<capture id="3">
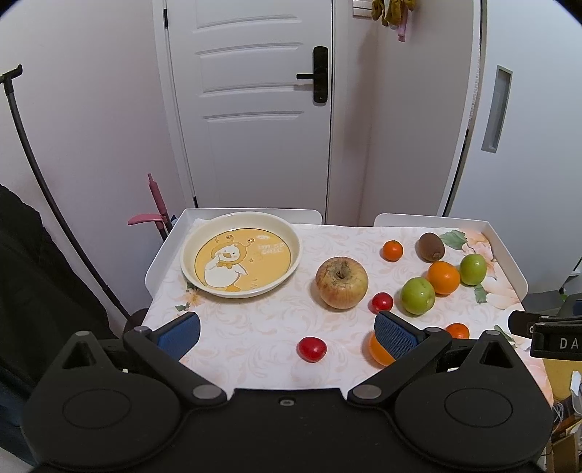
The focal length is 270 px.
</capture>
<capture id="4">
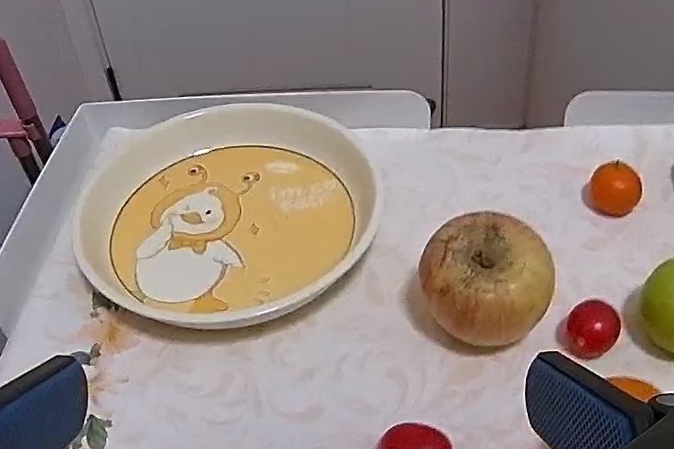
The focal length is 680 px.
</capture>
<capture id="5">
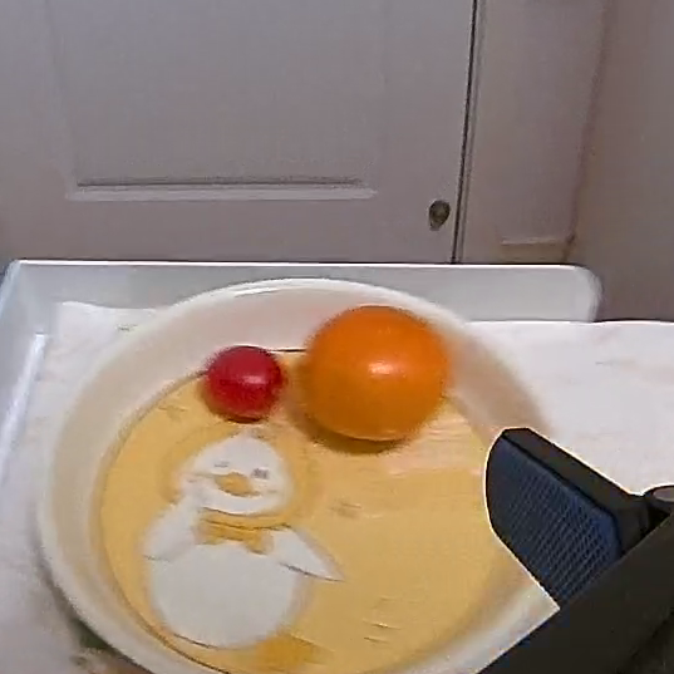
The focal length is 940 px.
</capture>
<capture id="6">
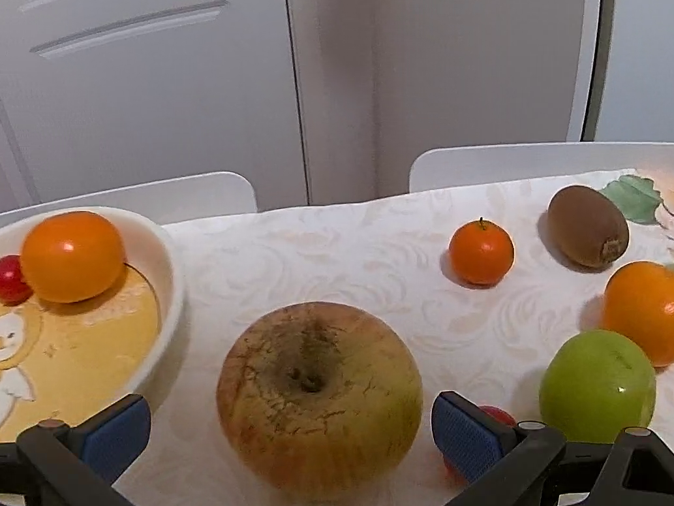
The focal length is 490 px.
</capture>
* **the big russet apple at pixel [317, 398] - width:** 2.5 inches
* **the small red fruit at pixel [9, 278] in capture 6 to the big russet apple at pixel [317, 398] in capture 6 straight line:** 8.6 inches
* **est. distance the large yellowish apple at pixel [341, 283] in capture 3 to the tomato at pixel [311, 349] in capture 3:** 3.7 inches
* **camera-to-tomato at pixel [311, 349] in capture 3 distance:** 12.1 inches
